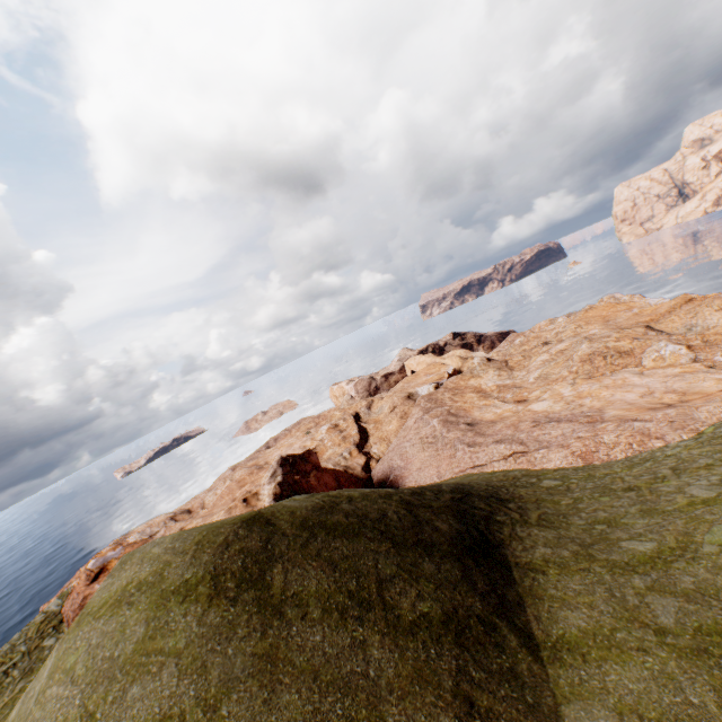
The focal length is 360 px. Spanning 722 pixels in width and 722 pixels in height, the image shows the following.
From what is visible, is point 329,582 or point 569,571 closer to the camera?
point 329,582

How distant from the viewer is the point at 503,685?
7918mm

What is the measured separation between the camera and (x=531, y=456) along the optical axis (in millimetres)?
26156

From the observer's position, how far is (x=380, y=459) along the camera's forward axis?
44.3 metres

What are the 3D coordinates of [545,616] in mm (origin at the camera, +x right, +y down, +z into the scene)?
(4986, 6907, 9758)

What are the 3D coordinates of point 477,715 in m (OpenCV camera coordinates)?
(2.38, 7.22, 7.34)

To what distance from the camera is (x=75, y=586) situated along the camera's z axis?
25.7 meters

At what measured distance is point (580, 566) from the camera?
11547 millimetres

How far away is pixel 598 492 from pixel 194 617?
17.9 meters

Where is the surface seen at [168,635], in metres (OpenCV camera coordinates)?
(-4.77, 6.81, 8.95)

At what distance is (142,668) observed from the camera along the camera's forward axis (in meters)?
8.50

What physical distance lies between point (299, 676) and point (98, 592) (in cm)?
769

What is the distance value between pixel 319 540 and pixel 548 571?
7.36m

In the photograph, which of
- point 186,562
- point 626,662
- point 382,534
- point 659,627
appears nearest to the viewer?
point 626,662

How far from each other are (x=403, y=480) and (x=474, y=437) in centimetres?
876

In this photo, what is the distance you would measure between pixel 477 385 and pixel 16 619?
315ft

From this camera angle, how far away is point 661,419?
2230cm

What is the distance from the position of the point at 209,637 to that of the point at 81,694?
311 centimetres

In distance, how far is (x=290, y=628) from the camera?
896cm

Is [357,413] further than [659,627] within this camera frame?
Yes

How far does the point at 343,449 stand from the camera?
4972 centimetres

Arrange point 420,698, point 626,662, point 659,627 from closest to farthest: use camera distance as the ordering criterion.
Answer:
point 420,698 < point 626,662 < point 659,627

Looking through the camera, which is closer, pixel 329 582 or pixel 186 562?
pixel 329 582
